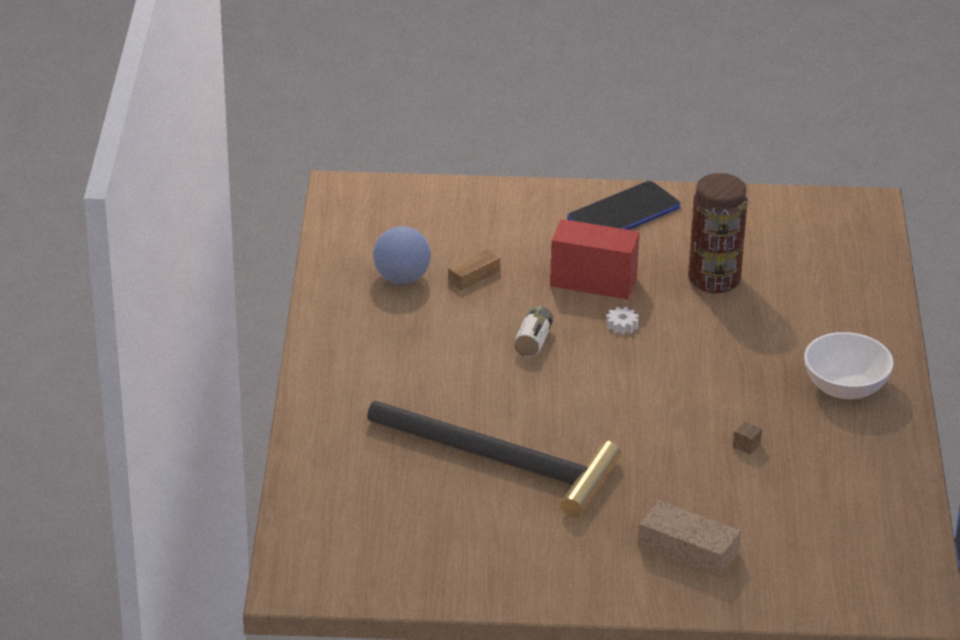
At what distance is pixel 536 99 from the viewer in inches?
206.63

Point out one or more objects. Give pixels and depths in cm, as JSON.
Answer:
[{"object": "jar", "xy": [717, 233], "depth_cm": 336.6}, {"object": "block", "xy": [474, 269], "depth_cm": 342.5}]

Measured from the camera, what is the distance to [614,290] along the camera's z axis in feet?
11.19

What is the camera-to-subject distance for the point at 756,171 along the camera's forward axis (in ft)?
16.61

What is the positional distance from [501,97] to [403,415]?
7.001 ft

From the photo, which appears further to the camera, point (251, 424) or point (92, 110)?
point (92, 110)

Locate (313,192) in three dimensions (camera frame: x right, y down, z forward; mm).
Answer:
(-215, -165, 3593)

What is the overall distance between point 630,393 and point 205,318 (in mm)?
556

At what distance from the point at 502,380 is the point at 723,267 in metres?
0.32

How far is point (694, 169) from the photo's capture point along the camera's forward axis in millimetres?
5065

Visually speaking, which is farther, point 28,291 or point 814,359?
point 28,291

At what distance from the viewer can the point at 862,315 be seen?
3.39 meters

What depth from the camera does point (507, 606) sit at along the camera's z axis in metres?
2.97

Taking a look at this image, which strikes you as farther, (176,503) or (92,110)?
(92,110)

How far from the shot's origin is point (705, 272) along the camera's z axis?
3.40 meters

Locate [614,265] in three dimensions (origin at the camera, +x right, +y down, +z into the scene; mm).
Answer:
(164, -66, 3389)

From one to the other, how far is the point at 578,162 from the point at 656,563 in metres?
2.12

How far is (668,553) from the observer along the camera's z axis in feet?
9.95
